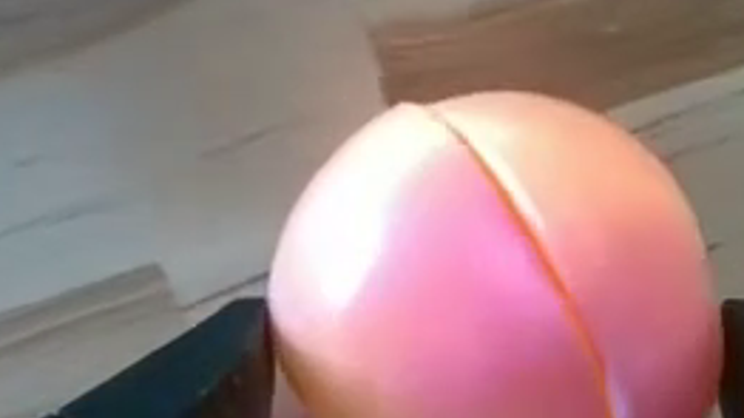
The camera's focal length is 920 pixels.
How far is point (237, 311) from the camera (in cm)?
10.1
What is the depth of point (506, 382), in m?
0.092
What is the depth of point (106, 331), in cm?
13.7
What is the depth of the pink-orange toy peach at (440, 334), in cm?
10.1
